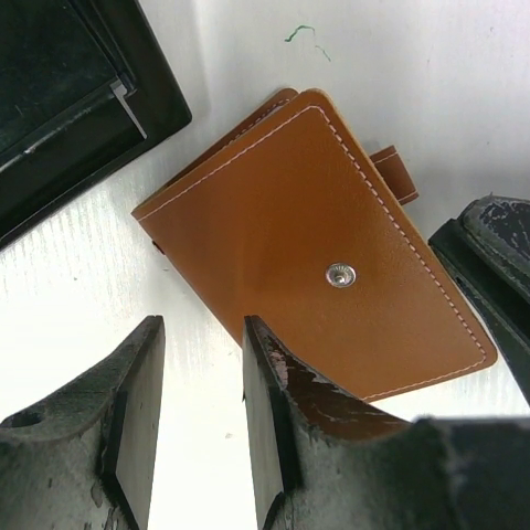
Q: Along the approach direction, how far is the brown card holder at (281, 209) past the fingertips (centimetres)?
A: 1.8 cm
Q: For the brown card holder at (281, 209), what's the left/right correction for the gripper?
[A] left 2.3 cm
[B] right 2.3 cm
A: B
